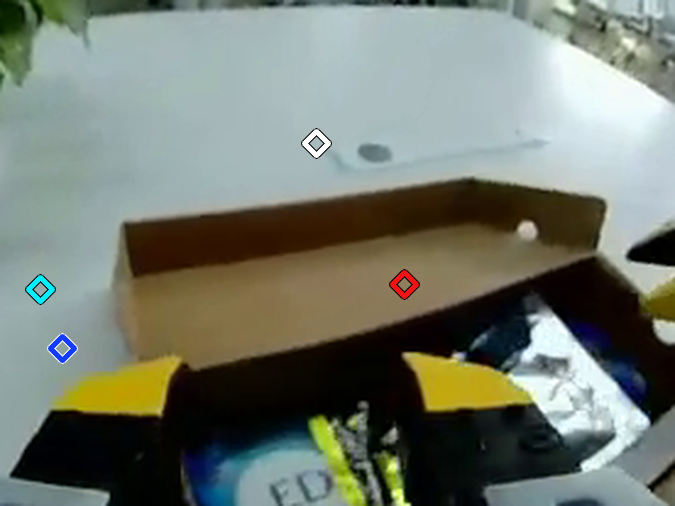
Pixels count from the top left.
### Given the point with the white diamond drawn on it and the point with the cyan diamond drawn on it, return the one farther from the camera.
The point with the white diamond drawn on it

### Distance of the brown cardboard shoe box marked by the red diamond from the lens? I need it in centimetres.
32 centimeters

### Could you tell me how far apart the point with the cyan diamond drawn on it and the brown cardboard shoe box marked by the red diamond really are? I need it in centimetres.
27 centimeters

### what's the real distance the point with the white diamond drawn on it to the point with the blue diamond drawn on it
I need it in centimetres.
36 centimeters

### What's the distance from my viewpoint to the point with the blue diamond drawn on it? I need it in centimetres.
32 centimeters

